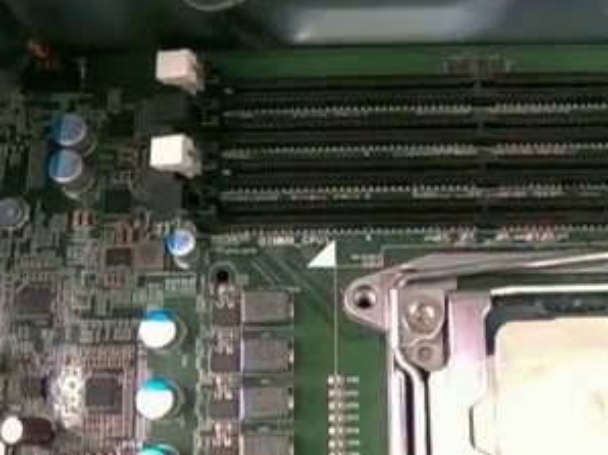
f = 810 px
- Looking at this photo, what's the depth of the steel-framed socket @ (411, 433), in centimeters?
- 17 cm
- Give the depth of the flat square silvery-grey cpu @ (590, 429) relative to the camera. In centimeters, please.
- 16 cm
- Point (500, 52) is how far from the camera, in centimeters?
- 20 cm
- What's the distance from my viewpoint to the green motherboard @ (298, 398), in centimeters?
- 18 cm
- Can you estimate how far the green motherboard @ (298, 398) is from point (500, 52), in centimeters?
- 10 cm
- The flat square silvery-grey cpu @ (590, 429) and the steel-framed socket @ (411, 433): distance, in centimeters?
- 4 cm
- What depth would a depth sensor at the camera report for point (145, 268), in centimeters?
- 18 cm
